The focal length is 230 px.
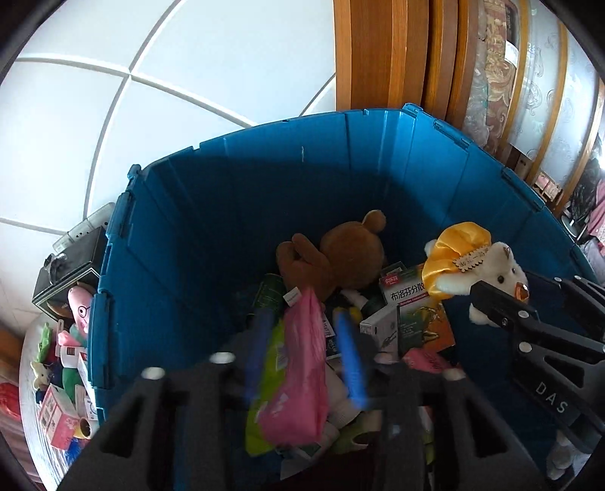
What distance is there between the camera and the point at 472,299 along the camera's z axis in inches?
4.57

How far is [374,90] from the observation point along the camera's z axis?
41.0 cm

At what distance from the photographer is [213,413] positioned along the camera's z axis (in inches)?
1.96

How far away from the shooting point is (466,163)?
0.212 meters

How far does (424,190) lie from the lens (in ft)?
0.980

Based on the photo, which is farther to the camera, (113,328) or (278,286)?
(278,286)

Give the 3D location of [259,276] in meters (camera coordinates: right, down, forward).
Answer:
(-0.079, 0.038, 0.425)

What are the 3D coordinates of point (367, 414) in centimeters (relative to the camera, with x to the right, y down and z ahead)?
(8.4, 20.5, 24.0)

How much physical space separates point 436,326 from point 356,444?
205 millimetres

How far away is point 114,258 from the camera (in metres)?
0.126

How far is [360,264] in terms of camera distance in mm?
350

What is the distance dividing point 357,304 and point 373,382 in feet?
1.076

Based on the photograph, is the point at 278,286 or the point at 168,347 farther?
the point at 278,286

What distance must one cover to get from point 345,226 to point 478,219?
0.648ft

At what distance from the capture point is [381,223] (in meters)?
0.338

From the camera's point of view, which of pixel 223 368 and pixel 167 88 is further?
pixel 167 88

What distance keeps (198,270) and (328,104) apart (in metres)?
0.503

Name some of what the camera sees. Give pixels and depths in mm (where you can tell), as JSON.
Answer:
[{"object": "brown teddy bear", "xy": [340, 257], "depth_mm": 346}, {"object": "table", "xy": [30, 423]}, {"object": "pink wipes packet", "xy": [303, 363]}, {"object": "blue bin", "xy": [212, 212], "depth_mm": 297}]
